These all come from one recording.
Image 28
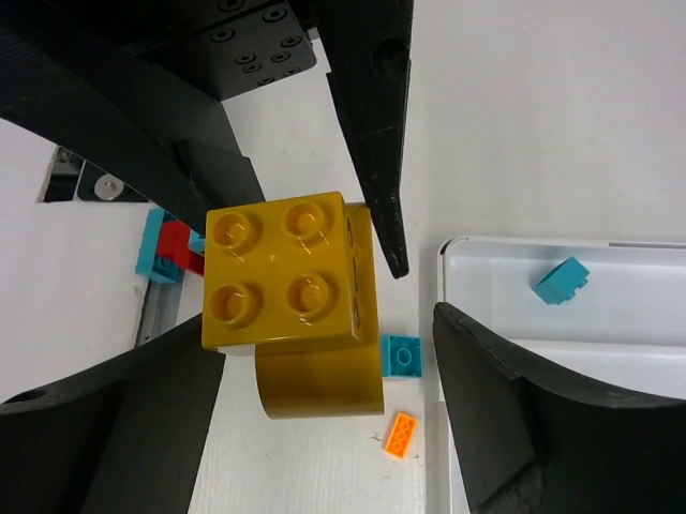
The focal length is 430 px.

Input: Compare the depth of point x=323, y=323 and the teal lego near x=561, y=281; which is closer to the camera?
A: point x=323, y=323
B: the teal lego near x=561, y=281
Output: A: point x=323, y=323
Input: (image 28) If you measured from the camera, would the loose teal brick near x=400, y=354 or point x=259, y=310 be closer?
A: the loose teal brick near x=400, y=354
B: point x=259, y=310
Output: B: point x=259, y=310
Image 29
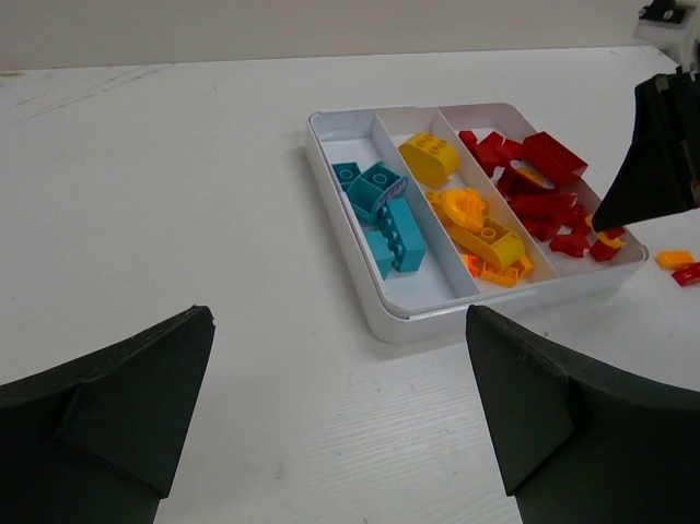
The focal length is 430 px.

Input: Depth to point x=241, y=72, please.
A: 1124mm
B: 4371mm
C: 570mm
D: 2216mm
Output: C: 570mm
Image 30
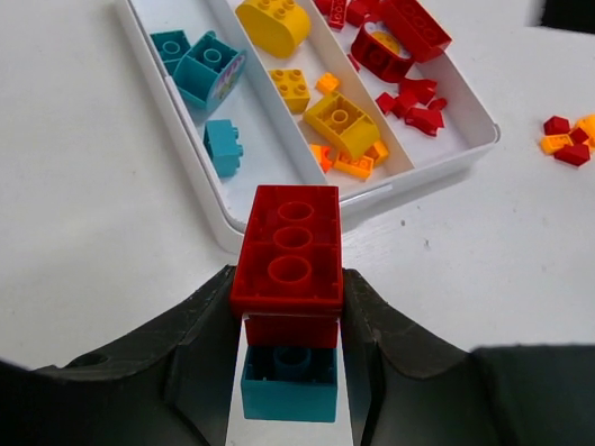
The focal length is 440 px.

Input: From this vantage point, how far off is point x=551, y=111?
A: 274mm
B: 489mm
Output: B: 489mm
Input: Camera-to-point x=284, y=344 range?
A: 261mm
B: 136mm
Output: B: 136mm
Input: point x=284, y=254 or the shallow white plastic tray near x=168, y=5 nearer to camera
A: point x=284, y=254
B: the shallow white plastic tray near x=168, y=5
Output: A: point x=284, y=254
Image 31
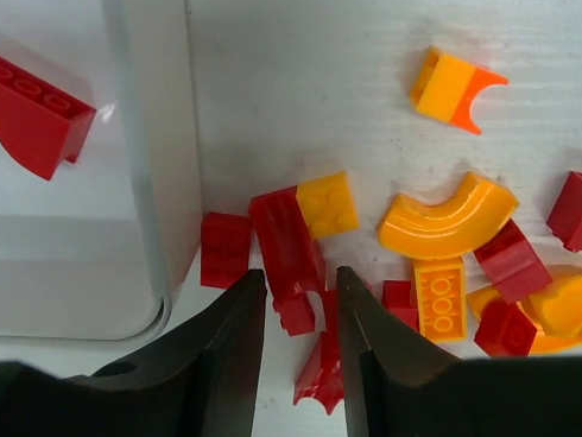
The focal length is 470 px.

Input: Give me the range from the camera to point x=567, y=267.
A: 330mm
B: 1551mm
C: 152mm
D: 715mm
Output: C: 152mm
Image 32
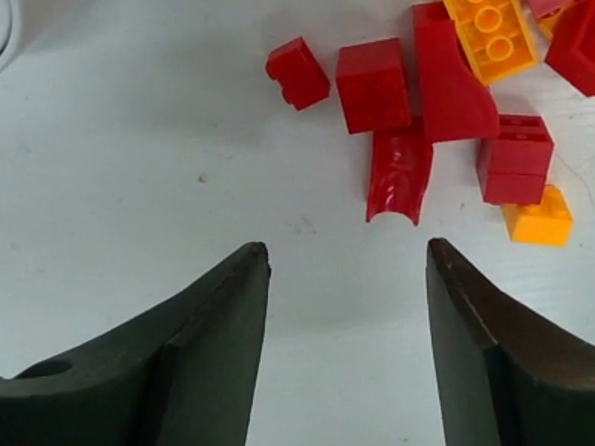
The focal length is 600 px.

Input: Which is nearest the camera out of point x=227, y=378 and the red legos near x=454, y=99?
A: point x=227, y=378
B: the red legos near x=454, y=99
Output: A: point x=227, y=378
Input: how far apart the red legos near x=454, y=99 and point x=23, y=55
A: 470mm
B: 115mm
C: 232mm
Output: B: 115mm
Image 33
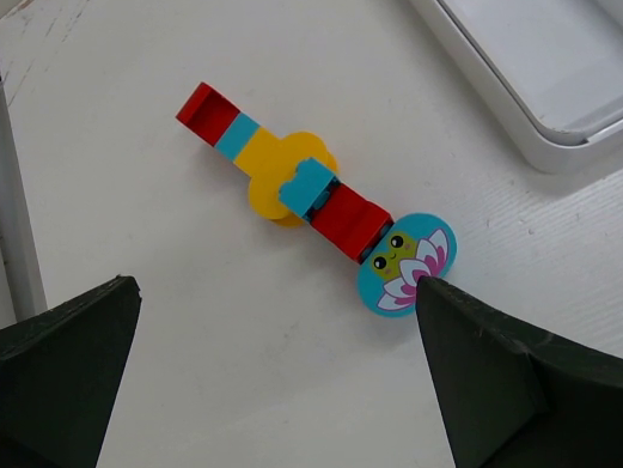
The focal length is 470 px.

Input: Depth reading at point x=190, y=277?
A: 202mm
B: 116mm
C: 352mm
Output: C: 352mm
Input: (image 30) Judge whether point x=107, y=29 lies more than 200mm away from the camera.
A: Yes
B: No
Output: A: Yes
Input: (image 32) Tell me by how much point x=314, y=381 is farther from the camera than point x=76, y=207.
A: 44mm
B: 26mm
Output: A: 44mm
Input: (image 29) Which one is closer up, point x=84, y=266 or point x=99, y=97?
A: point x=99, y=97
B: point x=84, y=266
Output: B: point x=84, y=266
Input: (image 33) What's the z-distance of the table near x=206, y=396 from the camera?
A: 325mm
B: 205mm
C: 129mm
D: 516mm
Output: A: 325mm
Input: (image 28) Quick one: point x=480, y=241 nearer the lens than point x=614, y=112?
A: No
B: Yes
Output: B: Yes
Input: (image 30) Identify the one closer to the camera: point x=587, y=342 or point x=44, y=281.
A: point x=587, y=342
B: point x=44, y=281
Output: B: point x=44, y=281
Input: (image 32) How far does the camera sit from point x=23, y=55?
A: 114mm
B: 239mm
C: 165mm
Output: C: 165mm
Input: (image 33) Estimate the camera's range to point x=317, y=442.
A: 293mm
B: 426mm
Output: A: 293mm
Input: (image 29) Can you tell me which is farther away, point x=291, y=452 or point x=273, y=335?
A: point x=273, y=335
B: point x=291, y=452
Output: A: point x=273, y=335
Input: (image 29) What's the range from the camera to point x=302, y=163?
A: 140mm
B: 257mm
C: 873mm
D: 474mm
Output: D: 474mm
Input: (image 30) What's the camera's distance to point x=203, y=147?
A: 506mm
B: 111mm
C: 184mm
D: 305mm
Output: D: 305mm
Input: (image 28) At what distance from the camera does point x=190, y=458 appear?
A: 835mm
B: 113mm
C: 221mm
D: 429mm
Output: B: 113mm
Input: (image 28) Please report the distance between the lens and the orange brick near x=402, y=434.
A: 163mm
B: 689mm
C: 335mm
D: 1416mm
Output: C: 335mm
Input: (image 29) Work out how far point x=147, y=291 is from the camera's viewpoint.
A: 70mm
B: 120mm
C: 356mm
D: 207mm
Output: C: 356mm
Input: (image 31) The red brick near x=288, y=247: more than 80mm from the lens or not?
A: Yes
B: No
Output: A: Yes
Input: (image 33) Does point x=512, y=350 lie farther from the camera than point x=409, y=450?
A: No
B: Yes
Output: A: No
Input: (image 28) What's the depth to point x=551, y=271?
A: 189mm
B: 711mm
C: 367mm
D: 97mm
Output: C: 367mm
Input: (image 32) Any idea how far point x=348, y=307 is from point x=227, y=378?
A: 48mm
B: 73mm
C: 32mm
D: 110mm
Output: D: 110mm
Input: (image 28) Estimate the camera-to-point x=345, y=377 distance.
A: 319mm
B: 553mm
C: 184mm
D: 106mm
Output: D: 106mm
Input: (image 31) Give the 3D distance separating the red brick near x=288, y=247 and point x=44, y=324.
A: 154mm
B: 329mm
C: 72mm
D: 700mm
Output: C: 72mm
